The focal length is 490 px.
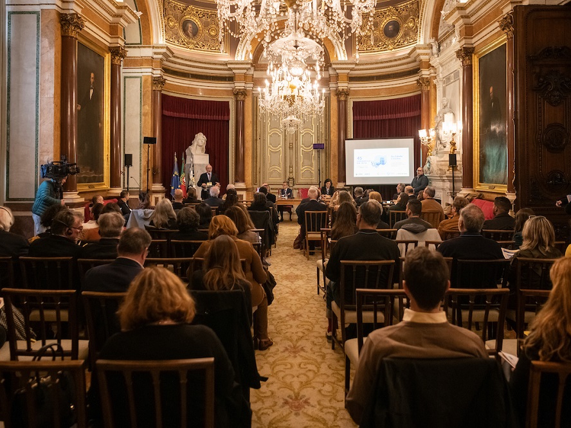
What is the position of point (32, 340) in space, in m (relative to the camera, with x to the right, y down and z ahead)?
(-1.52, 0.76, 2.92)

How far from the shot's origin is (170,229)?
537 centimetres

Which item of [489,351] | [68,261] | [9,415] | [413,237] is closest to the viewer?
[9,415]

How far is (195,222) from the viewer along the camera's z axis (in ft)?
14.9

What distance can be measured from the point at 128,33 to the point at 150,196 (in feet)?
13.2

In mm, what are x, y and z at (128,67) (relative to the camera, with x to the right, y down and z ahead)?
(-3866, -3628, 12008)

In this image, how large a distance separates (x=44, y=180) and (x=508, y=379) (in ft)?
21.0

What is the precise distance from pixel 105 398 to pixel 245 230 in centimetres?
318

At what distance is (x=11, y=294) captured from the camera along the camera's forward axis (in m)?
2.44

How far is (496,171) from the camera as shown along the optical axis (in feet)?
28.0

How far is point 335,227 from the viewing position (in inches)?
196

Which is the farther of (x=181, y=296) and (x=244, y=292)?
(x=244, y=292)

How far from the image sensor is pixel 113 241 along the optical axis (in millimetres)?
3615

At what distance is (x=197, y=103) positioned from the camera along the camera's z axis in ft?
46.3

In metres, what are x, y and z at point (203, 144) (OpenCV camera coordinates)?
(-2.35, -2.00, 13.93)

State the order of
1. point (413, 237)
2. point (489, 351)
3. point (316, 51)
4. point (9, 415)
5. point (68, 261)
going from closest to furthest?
point (9, 415)
point (489, 351)
point (68, 261)
point (413, 237)
point (316, 51)

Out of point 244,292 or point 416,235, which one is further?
point 416,235

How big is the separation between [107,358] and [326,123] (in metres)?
13.6

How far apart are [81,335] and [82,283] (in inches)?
43.5

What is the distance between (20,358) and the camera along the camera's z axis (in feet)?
9.78

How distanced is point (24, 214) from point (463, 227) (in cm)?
588

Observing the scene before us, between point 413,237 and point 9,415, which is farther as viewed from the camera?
point 413,237

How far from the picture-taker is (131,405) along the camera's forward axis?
1554 mm
